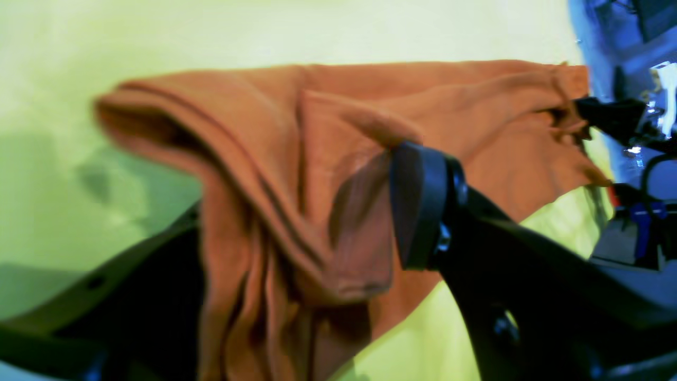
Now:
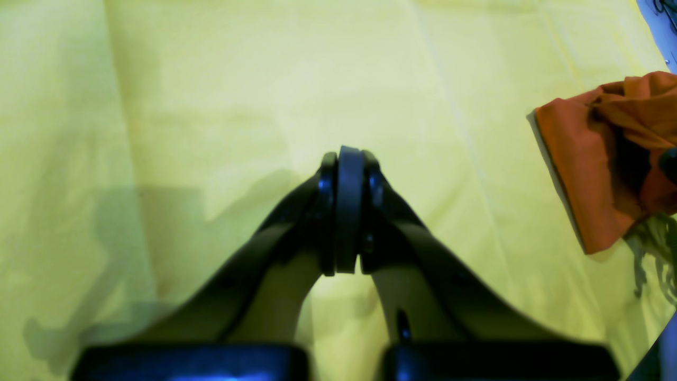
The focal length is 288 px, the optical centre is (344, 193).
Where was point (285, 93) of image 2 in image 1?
out of view
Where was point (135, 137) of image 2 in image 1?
out of view
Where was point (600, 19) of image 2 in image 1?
out of view
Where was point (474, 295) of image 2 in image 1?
on the gripper
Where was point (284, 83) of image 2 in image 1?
out of view
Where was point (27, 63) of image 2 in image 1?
out of view
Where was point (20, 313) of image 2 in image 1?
out of view
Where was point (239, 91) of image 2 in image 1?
out of view
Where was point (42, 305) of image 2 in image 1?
out of view
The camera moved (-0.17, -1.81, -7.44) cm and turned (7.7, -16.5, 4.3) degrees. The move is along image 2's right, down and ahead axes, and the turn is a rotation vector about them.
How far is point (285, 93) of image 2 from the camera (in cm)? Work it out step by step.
In image 1: out of view, so can't triangulate
Depth by eye ≈ 19.4 cm
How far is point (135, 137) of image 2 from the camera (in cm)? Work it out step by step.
In image 1: out of view, so can't triangulate
Depth by eye ≈ 15.5 cm
